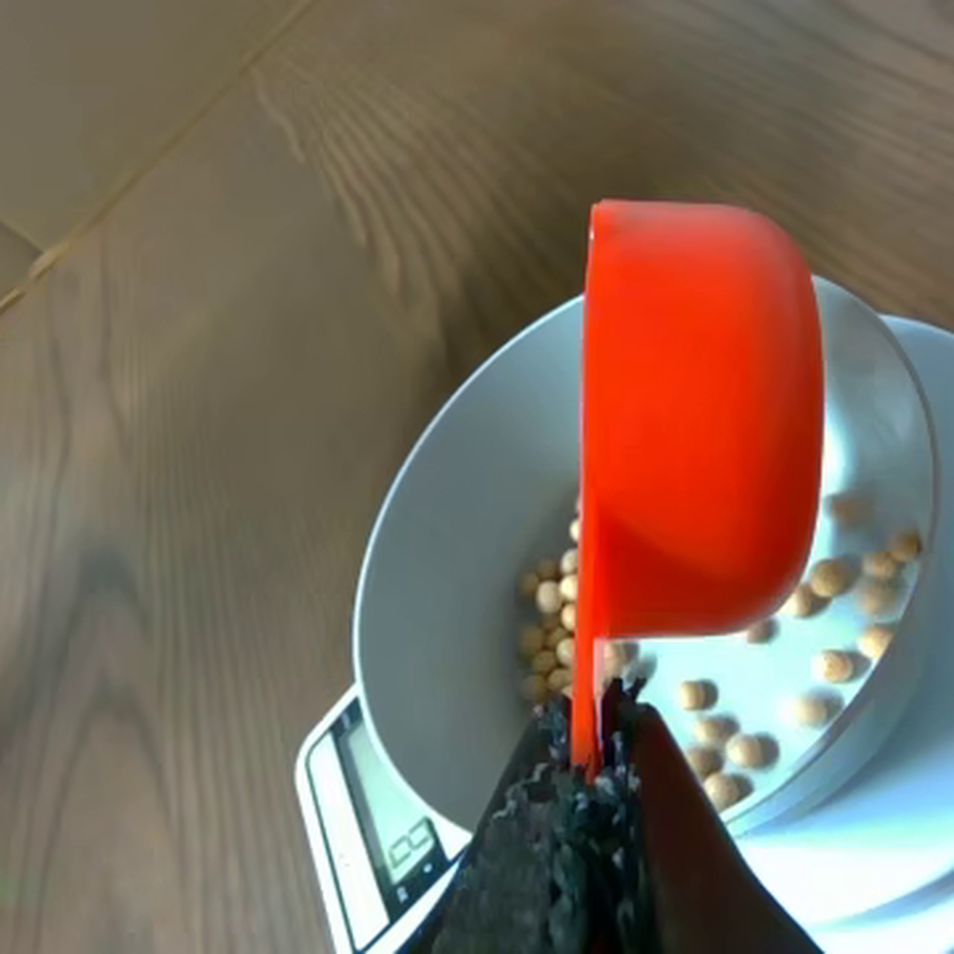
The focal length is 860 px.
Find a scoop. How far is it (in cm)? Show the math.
Position in the image: (703, 369)
Edges: (582, 484), (817, 492)
Size in pixels = sqrt((817 - 582)^2 + (492 - 484)^2) = 235 px
Real size: about 2.8 cm
Depth = focal length * real size / size in pixels = 860 * 2.8 / 235 = 10.2 cm
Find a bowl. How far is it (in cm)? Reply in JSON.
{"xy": [475, 518], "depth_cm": 20.4}
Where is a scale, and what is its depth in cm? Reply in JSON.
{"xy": [910, 865], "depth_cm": 14.6}
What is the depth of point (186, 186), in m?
0.701
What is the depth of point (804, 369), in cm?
10.2
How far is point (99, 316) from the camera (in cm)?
65.3
